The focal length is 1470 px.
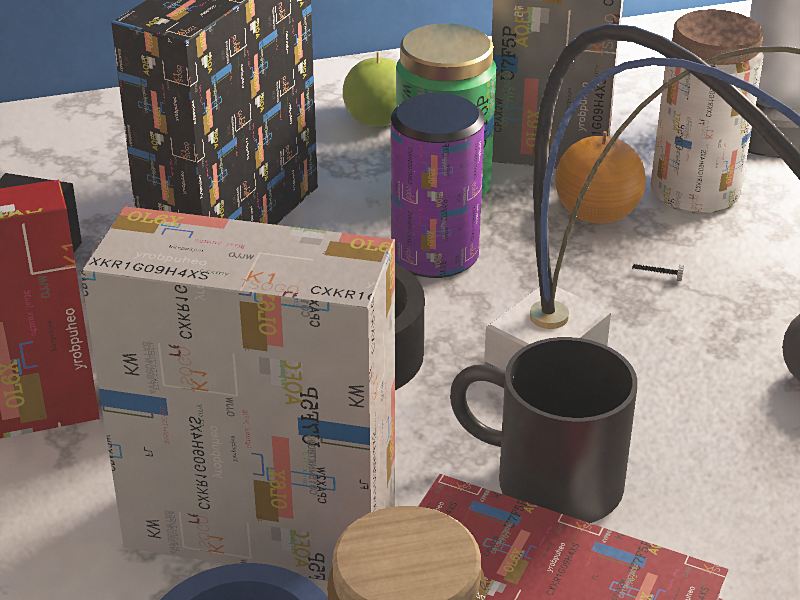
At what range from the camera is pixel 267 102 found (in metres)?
1.069

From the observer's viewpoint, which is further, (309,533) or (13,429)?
(13,429)

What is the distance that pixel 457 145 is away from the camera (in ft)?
3.321

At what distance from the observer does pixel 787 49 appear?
2.655ft

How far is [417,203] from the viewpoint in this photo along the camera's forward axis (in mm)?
1041

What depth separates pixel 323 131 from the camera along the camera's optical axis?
1.252 meters

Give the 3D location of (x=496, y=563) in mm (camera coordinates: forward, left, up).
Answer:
(819, -54, -147)

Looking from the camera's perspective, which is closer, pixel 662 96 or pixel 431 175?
pixel 431 175

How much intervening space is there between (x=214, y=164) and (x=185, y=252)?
0.282m

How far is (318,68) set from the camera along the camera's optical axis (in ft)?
4.408

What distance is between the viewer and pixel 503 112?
1.182 m

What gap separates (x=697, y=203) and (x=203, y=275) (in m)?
0.520

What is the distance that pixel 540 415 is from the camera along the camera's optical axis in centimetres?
83.3

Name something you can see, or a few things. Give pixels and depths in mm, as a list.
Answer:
- bolt (661, 270): 1078 mm
- can (436, 183): 1027 mm

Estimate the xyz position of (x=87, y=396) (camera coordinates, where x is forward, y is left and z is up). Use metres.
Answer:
(0.940, 0.200, -0.062)

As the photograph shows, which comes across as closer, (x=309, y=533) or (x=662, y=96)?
(x=309, y=533)

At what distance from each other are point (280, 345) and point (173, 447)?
10.4cm

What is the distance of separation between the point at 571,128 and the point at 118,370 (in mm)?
523
